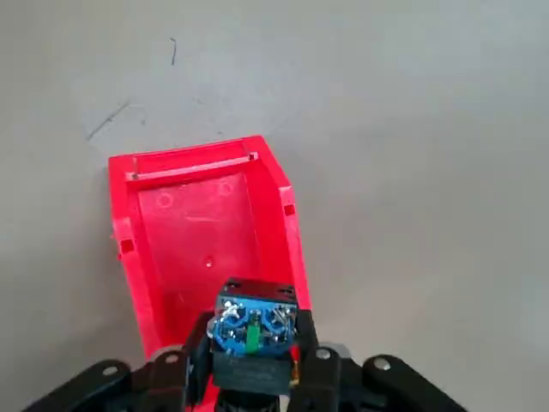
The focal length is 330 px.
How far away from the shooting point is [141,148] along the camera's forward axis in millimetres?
256

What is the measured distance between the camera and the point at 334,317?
32.2cm

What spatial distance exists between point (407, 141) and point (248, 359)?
0.904ft

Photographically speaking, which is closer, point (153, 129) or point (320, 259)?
point (153, 129)

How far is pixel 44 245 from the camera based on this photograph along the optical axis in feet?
0.794

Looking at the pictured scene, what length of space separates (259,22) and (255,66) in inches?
1.41

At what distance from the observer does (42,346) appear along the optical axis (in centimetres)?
24.8

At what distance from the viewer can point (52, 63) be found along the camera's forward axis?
0.232 m

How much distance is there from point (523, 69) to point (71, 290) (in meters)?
0.494

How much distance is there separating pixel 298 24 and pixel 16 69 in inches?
8.43

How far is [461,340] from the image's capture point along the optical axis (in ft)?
1.232

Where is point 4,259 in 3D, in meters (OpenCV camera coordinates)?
(-0.194, 0.037, 0.236)

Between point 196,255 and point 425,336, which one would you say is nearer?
point 196,255

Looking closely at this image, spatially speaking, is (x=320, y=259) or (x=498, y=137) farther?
(x=498, y=137)

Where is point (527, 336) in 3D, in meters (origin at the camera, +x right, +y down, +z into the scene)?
(0.311, 0.159, 0.407)

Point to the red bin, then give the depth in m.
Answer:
[205,236], 0.273 m

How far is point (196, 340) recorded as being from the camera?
122mm

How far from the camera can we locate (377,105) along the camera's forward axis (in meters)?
0.314
